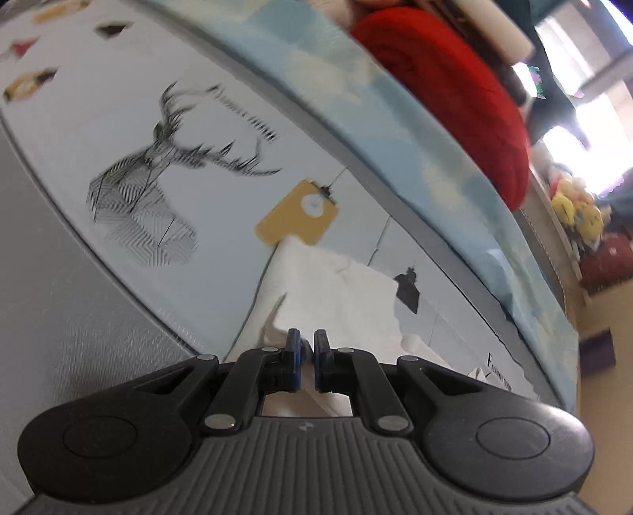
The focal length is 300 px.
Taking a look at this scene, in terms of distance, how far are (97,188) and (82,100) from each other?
0.14 m

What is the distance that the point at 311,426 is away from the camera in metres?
0.06

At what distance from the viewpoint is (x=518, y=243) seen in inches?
24.30

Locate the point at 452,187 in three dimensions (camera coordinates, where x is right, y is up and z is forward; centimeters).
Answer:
(29.2, 16.2, 53.8)

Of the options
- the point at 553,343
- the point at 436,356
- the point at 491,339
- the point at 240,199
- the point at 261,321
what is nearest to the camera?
the point at 261,321

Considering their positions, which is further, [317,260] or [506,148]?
[506,148]

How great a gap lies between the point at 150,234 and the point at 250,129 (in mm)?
196

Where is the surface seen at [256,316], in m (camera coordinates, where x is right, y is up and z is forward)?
(-0.046, -0.043, 0.253)

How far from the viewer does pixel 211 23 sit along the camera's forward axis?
383 mm

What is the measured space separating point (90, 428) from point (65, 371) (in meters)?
0.17

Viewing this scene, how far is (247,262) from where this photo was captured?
0.27 m

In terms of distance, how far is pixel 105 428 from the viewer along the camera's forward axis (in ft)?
0.16

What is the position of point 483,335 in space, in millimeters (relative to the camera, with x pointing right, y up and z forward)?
(316, -126, 460)

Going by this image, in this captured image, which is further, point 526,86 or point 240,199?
point 526,86

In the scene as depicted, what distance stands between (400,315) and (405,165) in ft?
0.91

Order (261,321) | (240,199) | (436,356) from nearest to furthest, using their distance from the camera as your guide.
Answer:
(261,321)
(240,199)
(436,356)

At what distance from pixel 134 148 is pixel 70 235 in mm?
115

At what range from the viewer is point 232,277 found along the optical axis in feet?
0.85

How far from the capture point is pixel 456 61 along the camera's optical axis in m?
0.43

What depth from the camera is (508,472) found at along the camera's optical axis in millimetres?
38

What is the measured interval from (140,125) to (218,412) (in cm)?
31.9

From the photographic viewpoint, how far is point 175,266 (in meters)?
0.23

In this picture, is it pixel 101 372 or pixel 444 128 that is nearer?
pixel 101 372
